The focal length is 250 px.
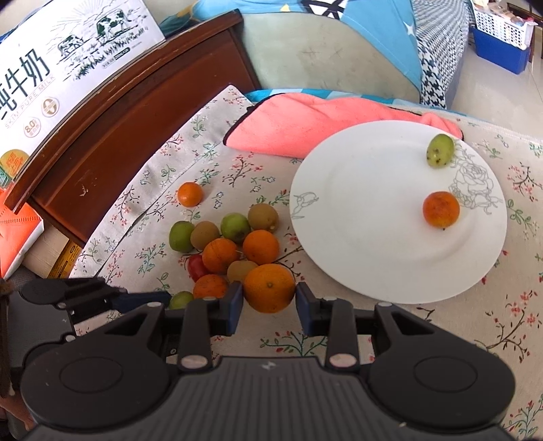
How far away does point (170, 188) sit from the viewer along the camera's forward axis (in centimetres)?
35.1

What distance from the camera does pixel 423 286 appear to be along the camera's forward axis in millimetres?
149

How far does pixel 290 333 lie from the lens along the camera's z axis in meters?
0.18

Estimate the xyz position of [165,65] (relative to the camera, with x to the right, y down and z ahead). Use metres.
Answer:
(-0.161, -0.256, 0.313)

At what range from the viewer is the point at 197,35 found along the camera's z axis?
0.31 metres

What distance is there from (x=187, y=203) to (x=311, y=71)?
312 mm

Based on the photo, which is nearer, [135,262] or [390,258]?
[390,258]

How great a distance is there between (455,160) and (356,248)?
0.15 metres

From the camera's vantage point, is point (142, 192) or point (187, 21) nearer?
point (142, 192)

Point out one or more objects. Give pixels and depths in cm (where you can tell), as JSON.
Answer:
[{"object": "orange fruit", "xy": [441, 209], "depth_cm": 15.9}, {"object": "dark wooden board", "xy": [136, 102], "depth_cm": 30.9}, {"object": "white plate", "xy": [373, 237], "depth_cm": 19.2}, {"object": "milk carton box", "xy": [68, 51]}, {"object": "spotted green fruit", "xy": [439, 151], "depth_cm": 18.9}]

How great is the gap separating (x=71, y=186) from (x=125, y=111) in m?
0.14

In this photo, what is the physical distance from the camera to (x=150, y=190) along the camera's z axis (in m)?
0.34

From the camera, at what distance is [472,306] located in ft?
0.44

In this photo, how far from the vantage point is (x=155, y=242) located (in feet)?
0.95

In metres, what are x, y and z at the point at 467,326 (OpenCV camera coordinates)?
(0.143, 0.070, 0.129)

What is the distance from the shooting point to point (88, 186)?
305 mm

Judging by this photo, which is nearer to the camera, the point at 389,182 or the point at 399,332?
the point at 399,332

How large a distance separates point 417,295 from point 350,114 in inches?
8.75
